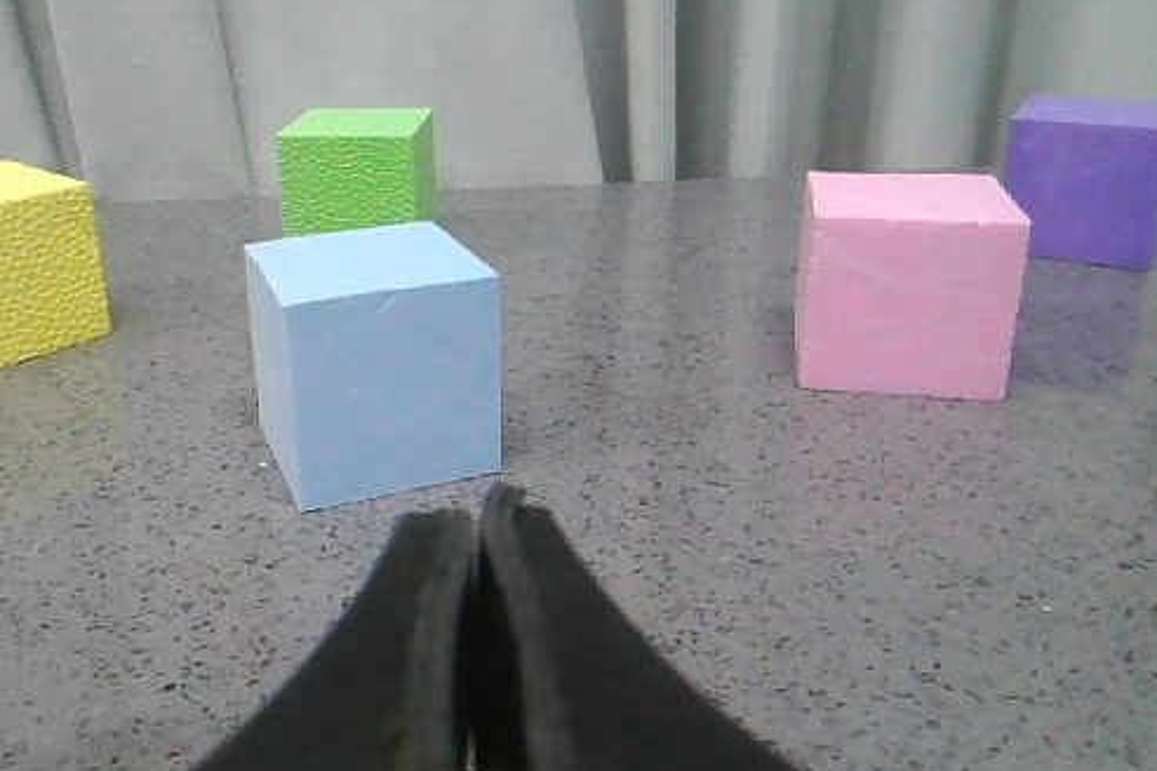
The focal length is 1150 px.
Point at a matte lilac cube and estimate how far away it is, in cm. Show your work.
Position in the image: (1089, 158)
Edge pixels: (1076, 259), (1097, 100)
Apparent span = sqrt((1097 - 1076)^2 + (259 - 100)^2) = 160 px
True span: about 6.9 cm
Depth = focal length * true span / apparent span = 1150 * 6.9 / 160 = 49.6 cm
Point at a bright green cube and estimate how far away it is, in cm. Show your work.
Position in the image: (358, 163)
Edge pixels: (280, 173), (432, 164)
Apparent span = sqrt((432 - 280)^2 + (173 - 164)^2) = 152 px
True span: about 6.8 cm
Depth = focal length * true span / apparent span = 1150 * 6.8 / 152 = 51.4 cm
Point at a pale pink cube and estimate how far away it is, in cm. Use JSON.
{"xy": [911, 257], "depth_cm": 35.8}
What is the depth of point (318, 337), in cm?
30.0
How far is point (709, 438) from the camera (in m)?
0.350
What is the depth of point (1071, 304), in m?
0.447
